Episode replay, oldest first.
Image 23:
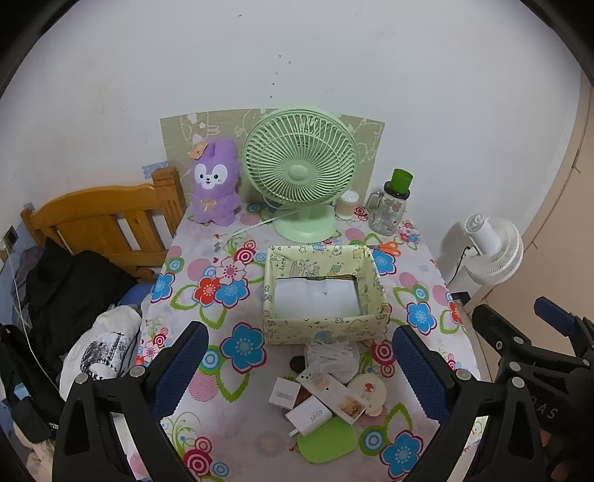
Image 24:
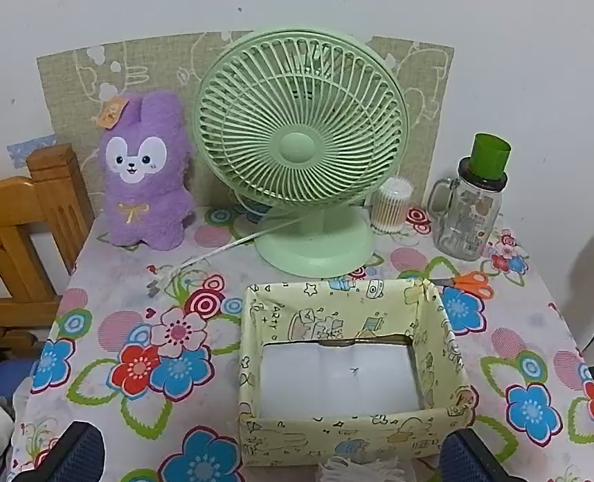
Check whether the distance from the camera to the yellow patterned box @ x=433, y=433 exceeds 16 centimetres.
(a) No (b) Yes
(b) Yes

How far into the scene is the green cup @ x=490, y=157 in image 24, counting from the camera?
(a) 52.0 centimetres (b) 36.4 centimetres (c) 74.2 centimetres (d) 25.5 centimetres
(a) 52.0 centimetres

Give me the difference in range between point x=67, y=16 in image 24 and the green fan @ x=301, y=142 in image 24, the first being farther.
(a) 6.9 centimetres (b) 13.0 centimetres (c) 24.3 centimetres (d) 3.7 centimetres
(a) 6.9 centimetres

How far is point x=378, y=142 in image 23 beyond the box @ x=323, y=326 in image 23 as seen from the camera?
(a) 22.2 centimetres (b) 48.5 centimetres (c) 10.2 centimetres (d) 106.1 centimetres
(a) 22.2 centimetres

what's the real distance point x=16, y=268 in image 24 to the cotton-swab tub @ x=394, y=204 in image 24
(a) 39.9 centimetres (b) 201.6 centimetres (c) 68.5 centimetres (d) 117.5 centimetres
(c) 68.5 centimetres

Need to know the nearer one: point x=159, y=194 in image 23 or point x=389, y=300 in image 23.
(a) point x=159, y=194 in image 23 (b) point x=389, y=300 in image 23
(b) point x=389, y=300 in image 23

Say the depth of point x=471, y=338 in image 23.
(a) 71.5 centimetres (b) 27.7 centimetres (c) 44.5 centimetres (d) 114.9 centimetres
(d) 114.9 centimetres

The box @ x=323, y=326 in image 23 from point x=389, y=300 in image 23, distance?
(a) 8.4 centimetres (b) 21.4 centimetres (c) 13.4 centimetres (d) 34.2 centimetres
(b) 21.4 centimetres

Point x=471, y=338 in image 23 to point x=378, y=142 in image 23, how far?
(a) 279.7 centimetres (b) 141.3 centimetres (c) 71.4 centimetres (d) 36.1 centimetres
(b) 141.3 centimetres

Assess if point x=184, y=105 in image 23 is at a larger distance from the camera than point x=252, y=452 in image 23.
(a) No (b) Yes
(b) Yes

